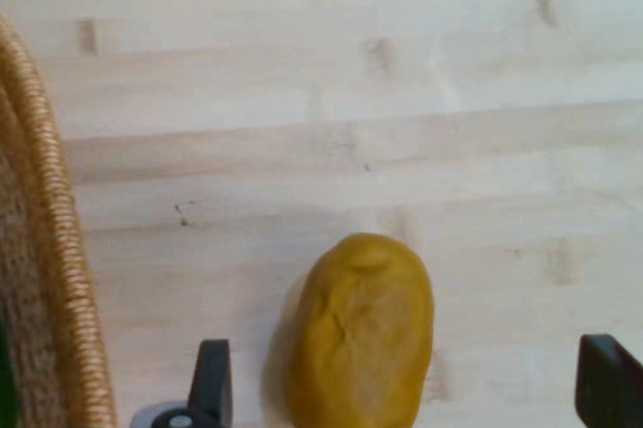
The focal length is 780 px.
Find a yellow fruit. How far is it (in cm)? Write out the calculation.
Pixel: (353, 381)
Opposite edges: (299, 337), (429, 362)
Apparent size = √((429 − 299)² + (362 − 337)²) = 132 px
Actual size ≈ 5.1 cm
Depth = focal length × actual size ÷ apparent size = 780 × 5.1 ÷ 132 = 30.1 cm
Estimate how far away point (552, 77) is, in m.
0.42
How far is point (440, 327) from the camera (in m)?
0.36
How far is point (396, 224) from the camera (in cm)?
37.9
